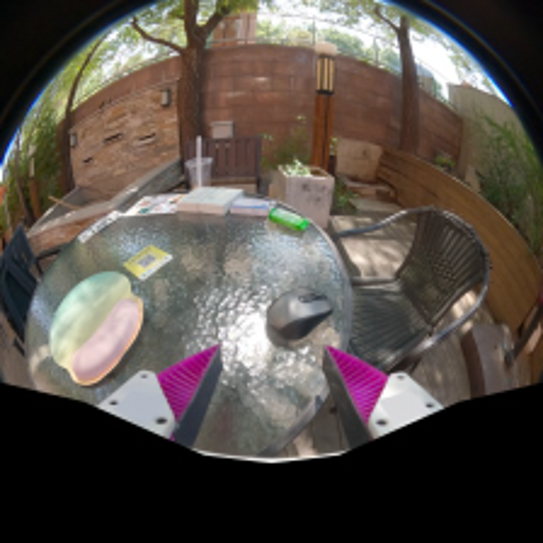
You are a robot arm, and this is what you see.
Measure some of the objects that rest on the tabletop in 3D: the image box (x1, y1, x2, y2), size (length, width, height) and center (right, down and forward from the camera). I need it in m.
1. black computer mouse: [267, 288, 332, 344]; [0.083, 0.053, 0.035]; [0.036, 0.056, 0.268] m

